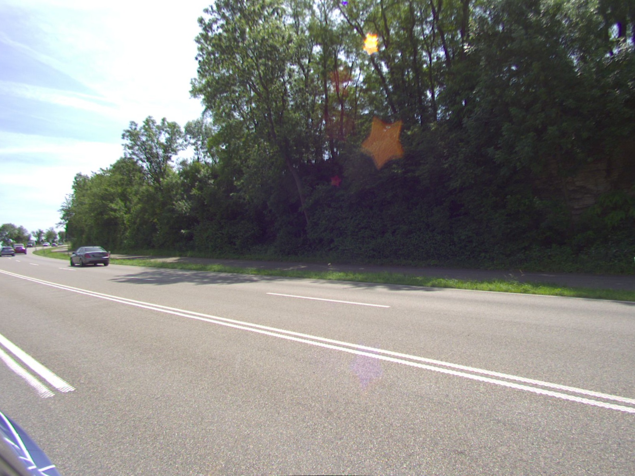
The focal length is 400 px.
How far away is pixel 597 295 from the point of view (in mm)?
9383

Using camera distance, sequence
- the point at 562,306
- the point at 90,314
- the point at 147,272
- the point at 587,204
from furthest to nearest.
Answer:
the point at 147,272, the point at 587,204, the point at 90,314, the point at 562,306

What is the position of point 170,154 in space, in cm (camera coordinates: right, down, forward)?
(-1754, -972, 4773)

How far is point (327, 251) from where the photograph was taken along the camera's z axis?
87.4 ft

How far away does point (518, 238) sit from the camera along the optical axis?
1889cm

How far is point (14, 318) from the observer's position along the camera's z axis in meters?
8.55

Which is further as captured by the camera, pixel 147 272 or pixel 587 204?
pixel 147 272

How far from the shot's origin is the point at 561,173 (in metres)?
16.2

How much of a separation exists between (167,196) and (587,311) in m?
41.7

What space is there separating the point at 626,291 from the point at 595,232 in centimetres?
676

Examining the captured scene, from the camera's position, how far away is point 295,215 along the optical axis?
103 feet

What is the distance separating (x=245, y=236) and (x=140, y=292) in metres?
20.3

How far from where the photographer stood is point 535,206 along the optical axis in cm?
1801

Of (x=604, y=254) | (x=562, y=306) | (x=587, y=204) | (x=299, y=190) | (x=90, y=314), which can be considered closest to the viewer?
(x=562, y=306)

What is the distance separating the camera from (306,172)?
34.3m

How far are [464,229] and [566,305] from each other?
12.1 m

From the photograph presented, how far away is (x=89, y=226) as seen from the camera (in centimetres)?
7590

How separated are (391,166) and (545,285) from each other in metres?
11.2

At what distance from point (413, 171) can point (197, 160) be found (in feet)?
114

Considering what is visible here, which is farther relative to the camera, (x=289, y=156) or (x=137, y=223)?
(x=137, y=223)

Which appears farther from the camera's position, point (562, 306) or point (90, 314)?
point (90, 314)

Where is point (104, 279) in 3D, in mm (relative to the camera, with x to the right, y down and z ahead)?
(-9955, 1882, 18819)

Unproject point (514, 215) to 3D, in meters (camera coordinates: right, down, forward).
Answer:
(9.49, -1.05, 18.76)
